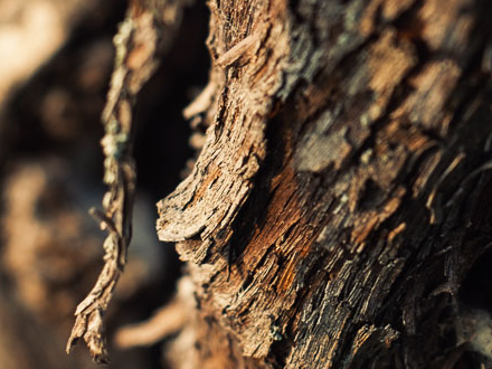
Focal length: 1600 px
Q: The curled bark flake seen at (120,171) length (millimetres)? Leave out the unit.
A: 52
Q: Where along the depth axis is the curled bark flake seen at (120,171), counting from the camera (millimetres)? Leave out the unit.
A: 243
